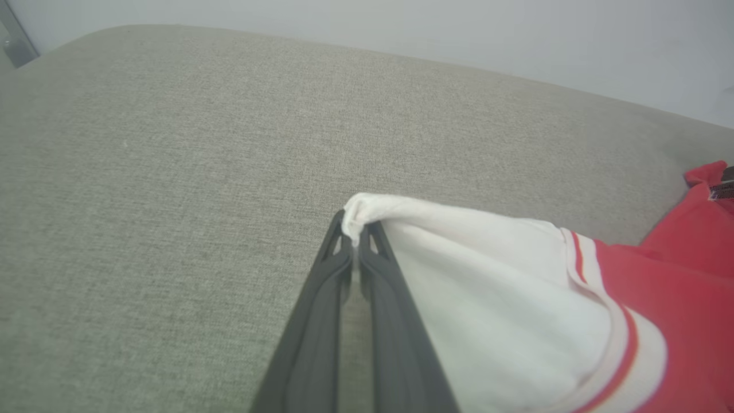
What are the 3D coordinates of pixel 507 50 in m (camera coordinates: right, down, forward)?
(0.263, -0.275, 0.514)

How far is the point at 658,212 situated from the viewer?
21.4cm

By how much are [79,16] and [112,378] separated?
0.734 m

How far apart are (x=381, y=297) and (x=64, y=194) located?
0.661 feet

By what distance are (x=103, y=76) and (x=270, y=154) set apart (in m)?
0.196

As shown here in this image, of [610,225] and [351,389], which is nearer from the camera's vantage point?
[351,389]

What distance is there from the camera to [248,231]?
0.510ft

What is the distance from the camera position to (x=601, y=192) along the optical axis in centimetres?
21.9

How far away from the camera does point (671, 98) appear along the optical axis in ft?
1.817

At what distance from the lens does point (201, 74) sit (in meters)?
0.256

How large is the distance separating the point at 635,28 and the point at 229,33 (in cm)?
66.9

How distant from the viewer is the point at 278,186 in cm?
17.8

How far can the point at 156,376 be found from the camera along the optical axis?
0.111m

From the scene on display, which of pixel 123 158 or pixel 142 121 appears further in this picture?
pixel 142 121

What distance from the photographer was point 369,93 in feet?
0.884

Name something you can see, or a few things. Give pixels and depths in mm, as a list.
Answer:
- bare white wall (516, 41): 500 mm

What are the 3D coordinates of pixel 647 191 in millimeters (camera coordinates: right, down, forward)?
(240, -4, 229)

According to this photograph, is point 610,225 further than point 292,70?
No
